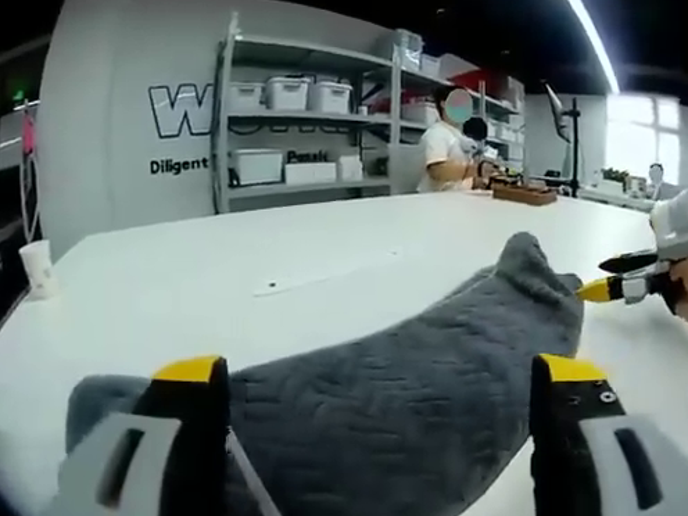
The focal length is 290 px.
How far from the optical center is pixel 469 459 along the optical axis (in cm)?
13.1

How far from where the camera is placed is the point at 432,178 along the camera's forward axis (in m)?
1.489

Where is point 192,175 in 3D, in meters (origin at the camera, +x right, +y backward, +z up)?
(-1.314, -2.195, 0.664)

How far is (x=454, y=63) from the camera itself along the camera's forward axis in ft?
11.619

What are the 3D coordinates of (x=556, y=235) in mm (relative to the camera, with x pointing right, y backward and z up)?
(548, -613, 48)

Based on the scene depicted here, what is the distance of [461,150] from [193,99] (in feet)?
7.091

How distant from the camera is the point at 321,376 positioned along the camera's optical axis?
0.211m

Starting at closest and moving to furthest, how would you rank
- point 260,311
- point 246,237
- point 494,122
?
point 260,311 < point 246,237 < point 494,122

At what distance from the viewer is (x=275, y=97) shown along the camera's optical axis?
181.8cm

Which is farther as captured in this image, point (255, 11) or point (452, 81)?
point (452, 81)

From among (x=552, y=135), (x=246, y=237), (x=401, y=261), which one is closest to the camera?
(x=401, y=261)

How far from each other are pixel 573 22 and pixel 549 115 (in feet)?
9.036

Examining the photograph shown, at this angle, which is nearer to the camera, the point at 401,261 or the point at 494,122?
the point at 401,261

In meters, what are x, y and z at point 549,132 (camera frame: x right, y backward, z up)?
(3.983, -4.291, 2.400)

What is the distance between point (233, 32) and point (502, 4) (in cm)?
281.0

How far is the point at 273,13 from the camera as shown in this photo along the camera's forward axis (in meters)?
2.059

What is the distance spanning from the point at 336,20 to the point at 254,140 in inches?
65.65

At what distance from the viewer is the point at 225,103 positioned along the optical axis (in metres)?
1.633

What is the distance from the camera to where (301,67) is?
232.8cm

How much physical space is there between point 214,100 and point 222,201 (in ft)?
3.377

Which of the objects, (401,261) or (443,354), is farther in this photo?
(401,261)

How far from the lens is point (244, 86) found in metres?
1.799

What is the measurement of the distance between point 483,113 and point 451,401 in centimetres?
385.2
